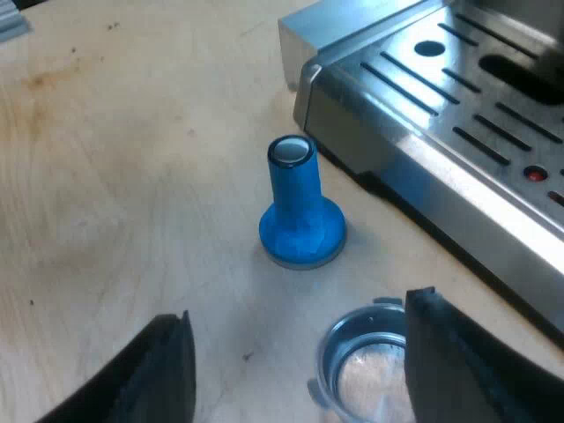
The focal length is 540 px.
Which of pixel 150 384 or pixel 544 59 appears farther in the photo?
pixel 544 59

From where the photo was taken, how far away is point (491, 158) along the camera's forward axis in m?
0.272

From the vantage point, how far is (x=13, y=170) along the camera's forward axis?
1.289ft

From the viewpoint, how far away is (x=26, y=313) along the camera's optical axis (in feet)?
1.018

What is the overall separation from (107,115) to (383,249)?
0.249 meters

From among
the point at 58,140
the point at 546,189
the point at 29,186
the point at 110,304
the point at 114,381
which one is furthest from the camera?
the point at 58,140

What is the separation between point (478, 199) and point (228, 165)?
177 millimetres

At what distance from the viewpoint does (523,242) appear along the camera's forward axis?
0.242 meters

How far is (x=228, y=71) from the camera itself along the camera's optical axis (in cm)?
44.6

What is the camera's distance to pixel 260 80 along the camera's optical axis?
43.3 centimetres

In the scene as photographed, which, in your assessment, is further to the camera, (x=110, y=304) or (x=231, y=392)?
(x=110, y=304)

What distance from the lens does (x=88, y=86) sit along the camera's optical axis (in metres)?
0.453

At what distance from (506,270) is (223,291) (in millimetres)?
149

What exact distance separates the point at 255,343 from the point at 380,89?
0.531ft

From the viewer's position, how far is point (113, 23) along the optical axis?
51.8 centimetres

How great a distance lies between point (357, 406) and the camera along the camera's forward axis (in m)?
0.255

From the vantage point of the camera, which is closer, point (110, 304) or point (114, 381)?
point (114, 381)

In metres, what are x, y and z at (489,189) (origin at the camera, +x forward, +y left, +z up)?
(0.260, -0.096, 0.015)

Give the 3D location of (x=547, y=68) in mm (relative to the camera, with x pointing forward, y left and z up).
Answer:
(313, -148, 88)

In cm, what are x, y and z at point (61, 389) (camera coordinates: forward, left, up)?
(27.8, 11.7, -8.6)

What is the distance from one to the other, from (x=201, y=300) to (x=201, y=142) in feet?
0.447

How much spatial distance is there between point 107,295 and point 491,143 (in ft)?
0.746

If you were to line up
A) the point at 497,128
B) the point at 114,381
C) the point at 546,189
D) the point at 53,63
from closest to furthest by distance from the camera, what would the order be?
the point at 114,381
the point at 546,189
the point at 497,128
the point at 53,63
